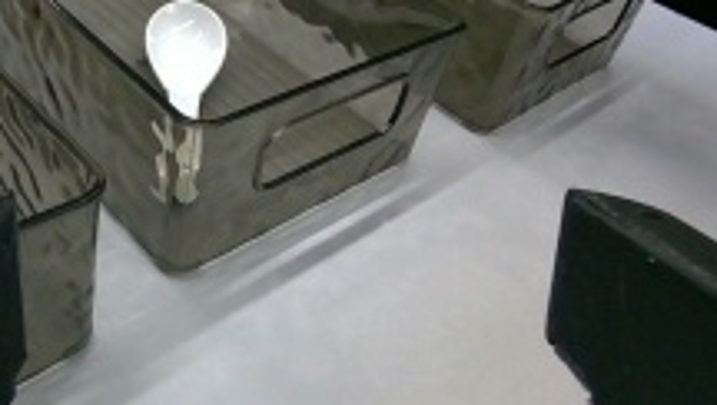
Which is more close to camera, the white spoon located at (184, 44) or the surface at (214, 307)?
The surface at (214, 307)
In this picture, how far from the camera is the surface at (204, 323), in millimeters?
263mm
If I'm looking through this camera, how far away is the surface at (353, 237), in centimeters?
31.8cm
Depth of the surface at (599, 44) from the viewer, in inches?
17.6in
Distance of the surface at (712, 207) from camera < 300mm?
No
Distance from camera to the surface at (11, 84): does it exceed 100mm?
Yes
